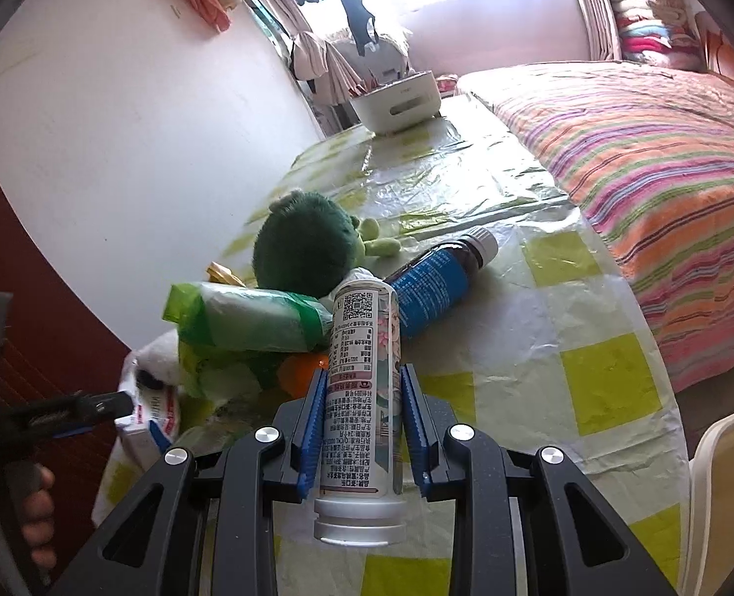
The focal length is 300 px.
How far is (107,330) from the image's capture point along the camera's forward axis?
1.062 ft

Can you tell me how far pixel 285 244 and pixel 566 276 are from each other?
0.222 m

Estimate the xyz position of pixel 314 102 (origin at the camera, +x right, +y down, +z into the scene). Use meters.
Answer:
(-0.315, -1.192, 1.547)

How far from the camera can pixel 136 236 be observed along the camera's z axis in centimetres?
53.6

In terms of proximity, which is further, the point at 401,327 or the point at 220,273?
the point at 220,273

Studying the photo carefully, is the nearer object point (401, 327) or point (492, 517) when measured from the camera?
point (492, 517)

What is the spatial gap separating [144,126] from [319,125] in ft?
3.841

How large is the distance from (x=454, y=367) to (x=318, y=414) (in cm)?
11.3

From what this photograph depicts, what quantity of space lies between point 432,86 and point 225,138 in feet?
2.240

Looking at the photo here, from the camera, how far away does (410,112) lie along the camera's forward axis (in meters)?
0.603

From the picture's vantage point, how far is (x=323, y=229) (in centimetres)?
23.2

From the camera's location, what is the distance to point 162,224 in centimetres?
60.7

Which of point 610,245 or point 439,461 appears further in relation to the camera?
point 610,245

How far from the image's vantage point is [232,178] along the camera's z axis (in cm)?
85.5

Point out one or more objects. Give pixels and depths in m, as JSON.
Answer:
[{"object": "white printed tube", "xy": [363, 389], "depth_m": 0.106}, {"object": "checked tablecloth", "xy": [606, 374], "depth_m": 0.130}]

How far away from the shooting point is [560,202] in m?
0.248

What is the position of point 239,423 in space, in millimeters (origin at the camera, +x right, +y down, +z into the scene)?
(-93, 90, 192)

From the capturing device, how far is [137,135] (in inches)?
20.70
